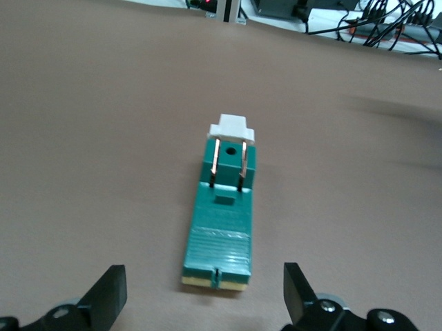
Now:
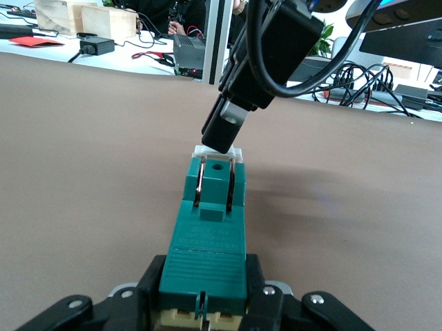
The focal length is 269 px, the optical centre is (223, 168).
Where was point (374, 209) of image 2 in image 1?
[372, 180]
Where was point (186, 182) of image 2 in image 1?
[203, 167]
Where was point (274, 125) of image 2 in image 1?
[289, 78]
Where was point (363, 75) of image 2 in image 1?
[398, 7]
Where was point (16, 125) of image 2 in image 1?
[36, 85]
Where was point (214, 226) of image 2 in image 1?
[225, 210]
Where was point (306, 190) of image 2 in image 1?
[312, 159]
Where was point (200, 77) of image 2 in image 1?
[214, 10]
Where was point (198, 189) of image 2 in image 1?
[213, 171]
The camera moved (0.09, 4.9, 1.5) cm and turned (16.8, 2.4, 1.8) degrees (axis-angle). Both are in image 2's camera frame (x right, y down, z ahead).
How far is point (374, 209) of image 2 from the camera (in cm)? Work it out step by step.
In image 1: (372, 180)
Lens distortion: small
Without the rotation = (372, 180) rotated by (-16.8, -2.4, -1.8) degrees = (367, 256)
Shift in y = 256 - 209 = 47 px
Pixels from centre = 256 - 168 = 88 px
Depth = (focal length * move down - pixels from centre * move ahead) / shift = (269 * 4.9 - 88 * 1.5) / 47 = (1318.1 - 132) / 47 = 1186.1 / 47 = 25.2 cm
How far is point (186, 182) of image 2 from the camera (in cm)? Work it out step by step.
In image 1: (203, 167)
Lens distortion: small
Without the rotation = (203, 167) rotated by (-16.8, -2.4, -1.8) degrees = (192, 249)
Shift in y = 249 - 182 = 67 px
Pixels from centre = 249 - 168 = 81 px
Depth = (focal length * move down - pixels from centre * move ahead) / shift = (269 * 4.9 - 81 * 1.5) / 67 = (1318.1 - 121.5) / 67 = 1196.6 / 67 = 17.9 cm
